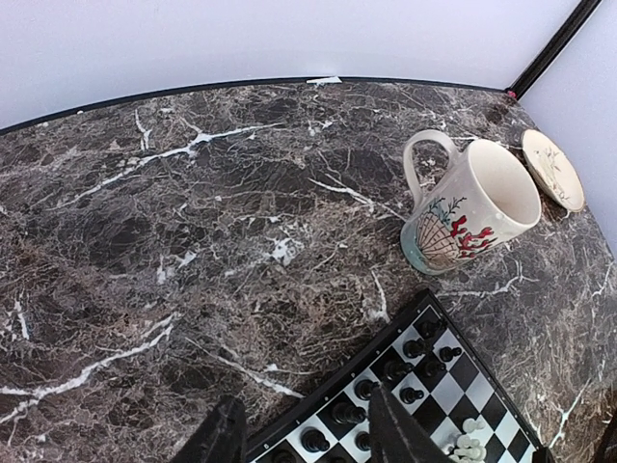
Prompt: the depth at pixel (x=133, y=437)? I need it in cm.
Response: Seen from the camera, pixel (x=133, y=437) lies at a depth of 21.1 centimeters.

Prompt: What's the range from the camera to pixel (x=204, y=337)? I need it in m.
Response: The distance between the lens and pixel (x=204, y=337) is 0.267 meters.

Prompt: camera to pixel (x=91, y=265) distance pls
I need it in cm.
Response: Relative to the camera, pixel (x=91, y=265) sits at a depth of 26.6 centimeters.

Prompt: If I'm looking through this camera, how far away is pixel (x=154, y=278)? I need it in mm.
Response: Relative to the camera, pixel (x=154, y=278) sits at a depth of 279 millimeters.

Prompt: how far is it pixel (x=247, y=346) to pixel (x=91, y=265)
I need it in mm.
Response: The straight-line distance between pixel (x=247, y=346) and pixel (x=91, y=265) is 164 millimeters.

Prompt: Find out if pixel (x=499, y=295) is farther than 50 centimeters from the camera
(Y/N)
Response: N

